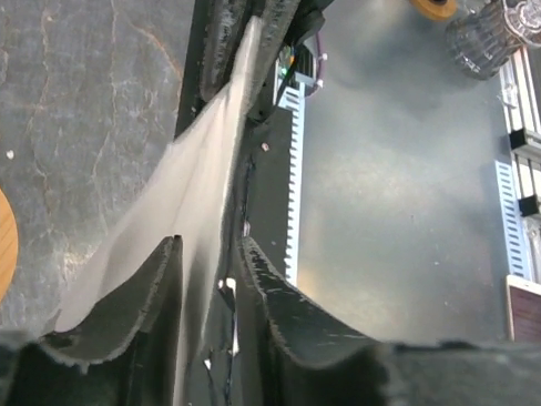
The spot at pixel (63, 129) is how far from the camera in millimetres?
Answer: 441
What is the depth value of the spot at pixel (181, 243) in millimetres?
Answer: 134
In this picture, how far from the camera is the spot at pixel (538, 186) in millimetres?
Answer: 797
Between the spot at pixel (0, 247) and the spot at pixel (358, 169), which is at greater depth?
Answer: spot at pixel (358, 169)
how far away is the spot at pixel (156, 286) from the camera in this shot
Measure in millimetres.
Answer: 99
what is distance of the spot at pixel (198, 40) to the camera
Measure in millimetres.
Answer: 557
